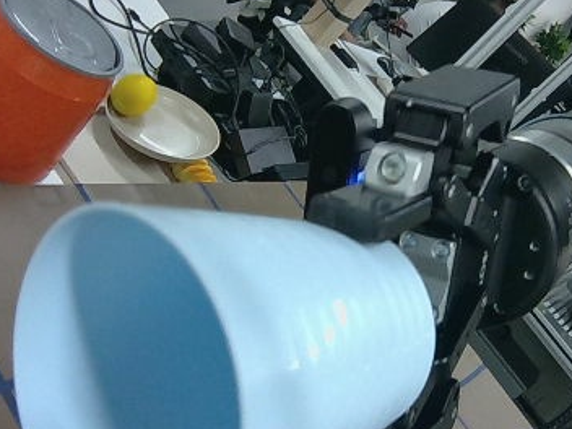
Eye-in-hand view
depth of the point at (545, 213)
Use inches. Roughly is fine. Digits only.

11

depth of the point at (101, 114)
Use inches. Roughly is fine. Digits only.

49

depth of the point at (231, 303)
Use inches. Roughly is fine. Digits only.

6

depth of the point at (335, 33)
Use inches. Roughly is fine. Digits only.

99

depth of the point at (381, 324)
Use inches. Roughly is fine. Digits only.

7

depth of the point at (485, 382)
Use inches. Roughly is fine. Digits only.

55

